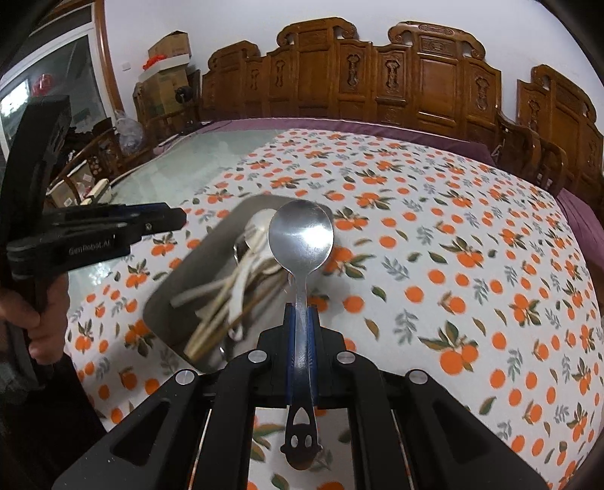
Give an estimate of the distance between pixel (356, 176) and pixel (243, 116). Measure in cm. 144.8
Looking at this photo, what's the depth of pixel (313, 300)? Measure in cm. 23.5
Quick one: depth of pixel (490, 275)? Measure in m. 0.220
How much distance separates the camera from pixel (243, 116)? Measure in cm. 144.7
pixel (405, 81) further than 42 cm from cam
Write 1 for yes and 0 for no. 1
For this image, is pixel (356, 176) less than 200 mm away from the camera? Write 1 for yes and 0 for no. 0
